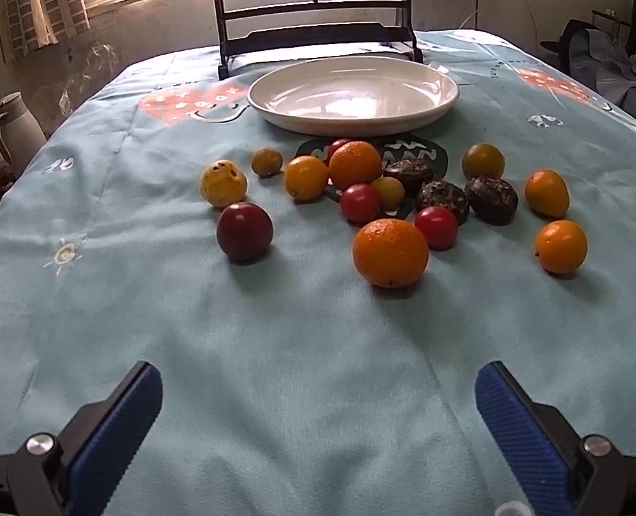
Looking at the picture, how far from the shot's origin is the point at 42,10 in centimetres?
80.5

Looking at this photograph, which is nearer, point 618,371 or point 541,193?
point 618,371

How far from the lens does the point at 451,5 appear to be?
1101 millimetres

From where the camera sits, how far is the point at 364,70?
52.0cm

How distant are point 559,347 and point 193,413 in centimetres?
20.8

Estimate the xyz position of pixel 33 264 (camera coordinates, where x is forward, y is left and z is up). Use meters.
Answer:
(0.268, 0.245, -0.007)

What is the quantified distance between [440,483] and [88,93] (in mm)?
1328

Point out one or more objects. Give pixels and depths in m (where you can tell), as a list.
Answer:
- large orange [390, 252]: 0.218 m
- fruits [393, 197]: 0.292 m
- white plate [417, 109]
- pale blue tablecloth [291, 357]: 0.205 m

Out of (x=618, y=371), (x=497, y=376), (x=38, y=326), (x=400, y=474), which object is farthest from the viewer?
(x=38, y=326)

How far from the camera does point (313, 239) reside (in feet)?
0.914

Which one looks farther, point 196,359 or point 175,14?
point 175,14

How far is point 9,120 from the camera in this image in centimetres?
75.1

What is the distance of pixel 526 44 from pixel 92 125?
5.009 feet

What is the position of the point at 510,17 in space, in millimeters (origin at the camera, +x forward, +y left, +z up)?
(1137, -740, 922)

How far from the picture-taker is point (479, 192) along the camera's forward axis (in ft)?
0.915

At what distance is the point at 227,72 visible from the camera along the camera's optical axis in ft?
1.908

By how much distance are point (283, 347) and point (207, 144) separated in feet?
0.885

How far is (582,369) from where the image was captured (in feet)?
0.576
